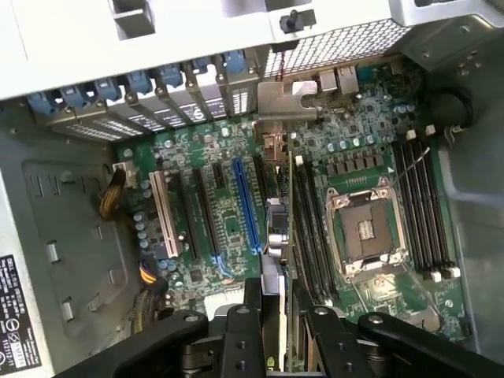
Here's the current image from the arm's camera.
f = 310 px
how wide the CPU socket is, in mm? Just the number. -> 76
